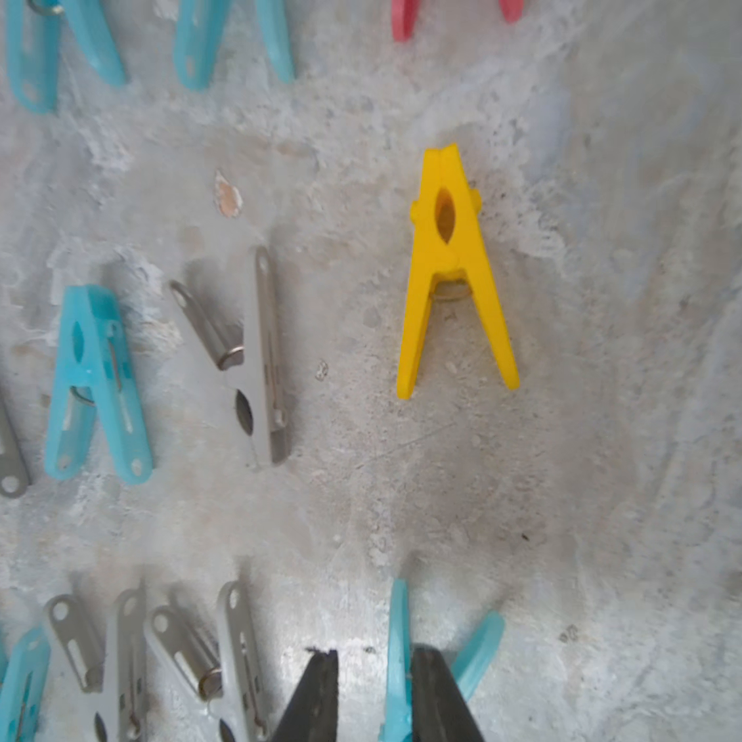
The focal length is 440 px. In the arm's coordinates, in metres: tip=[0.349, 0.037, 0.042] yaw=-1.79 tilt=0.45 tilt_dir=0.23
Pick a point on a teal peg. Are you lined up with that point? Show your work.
Teal peg: pixel (397, 634)
Where the gripper would land: (400, 599)
Offset right in the picture ≈ -0.001 m
Offset up in the picture ≈ -0.009 m
Picture right, in the arm's axes = (cos(yaw), sin(yaw)) = (cos(-1.79), sin(-1.79)) = (-0.217, -0.976)
Picture up, in the arm's axes = (-sin(yaw), cos(yaw)) = (0.976, -0.217)
Move = offset right × picture right + offset up × picture up = -0.001 × (-0.217, -0.976) + (-0.009) × (0.976, -0.217) = (-0.009, 0.003) m
Target = tip + move = (0.349, 0.037) + (-0.009, 0.003) = (0.340, 0.040) m
Distance to move = √((-0.009)² + 0.003²) = 0.009 m
Lined up (within 0.02 m)? 0.009 < 0.02, so yes
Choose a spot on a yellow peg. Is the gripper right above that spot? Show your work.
Yellow peg: pixel (446, 256)
Where the gripper would land: (400, 599)
Offset right in the picture ≈ 0.012 m
Offset up in the picture ≈ 0.086 m
Picture right, in the arm's axes = (cos(yaw), sin(yaw)) = (cos(-1.79), sin(-1.79)) = (-0.217, -0.976)
Picture up, in the arm's axes = (-sin(yaw), cos(yaw)) = (0.976, -0.217)
Move = offset right × picture right + offset up × picture up = 0.012 × (-0.217, -0.976) + 0.086 × (0.976, -0.217) = (0.081, -0.030) m
Target = tip + move = (0.349, 0.037) + (0.081, -0.030) = (0.430, 0.007) m
Distance to move = √(0.081² + (-0.030)²) = 0.086 m
Lined up (within 0.02 m)? 0.086 ≥ 0.02, so no
